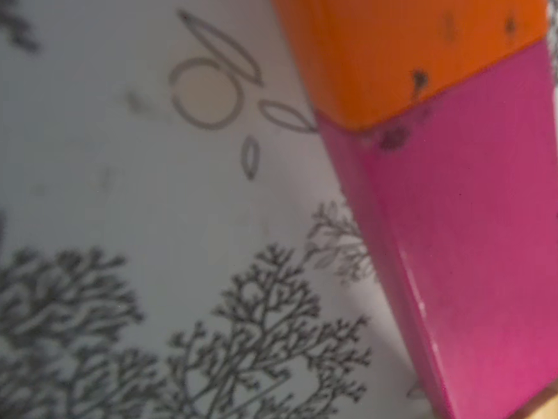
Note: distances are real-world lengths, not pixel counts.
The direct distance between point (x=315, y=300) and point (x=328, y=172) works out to 2.0 cm.
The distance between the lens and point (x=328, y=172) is 6.2 cm.
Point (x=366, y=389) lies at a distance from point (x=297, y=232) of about 3.5 cm.
